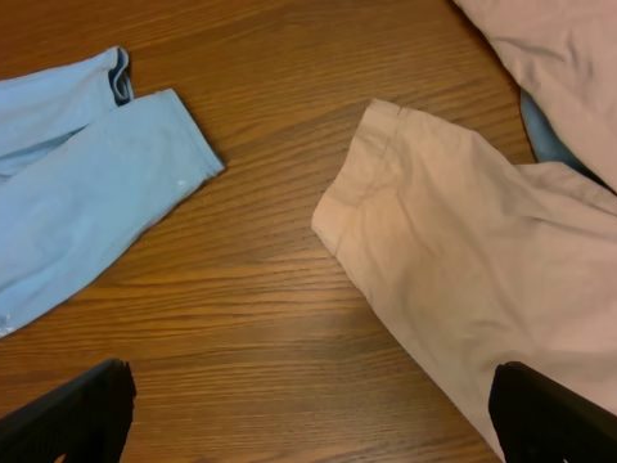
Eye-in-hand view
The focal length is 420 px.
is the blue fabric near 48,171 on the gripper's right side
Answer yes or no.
no
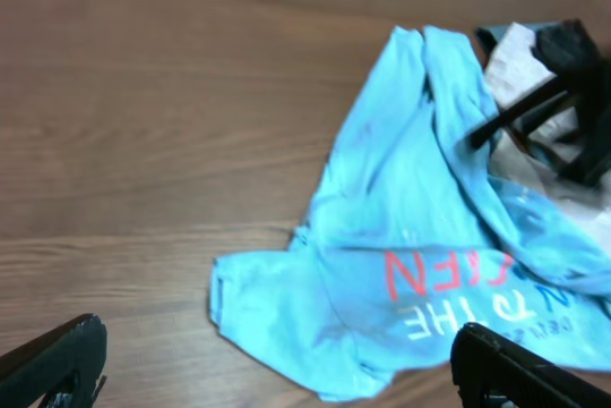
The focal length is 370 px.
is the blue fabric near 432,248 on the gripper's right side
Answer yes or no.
yes
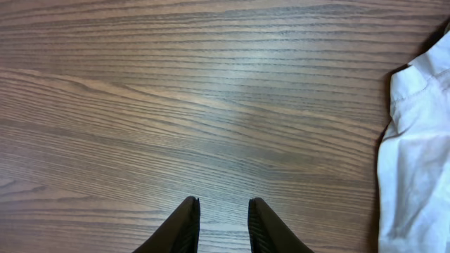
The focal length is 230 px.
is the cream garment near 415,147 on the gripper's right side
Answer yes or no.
yes
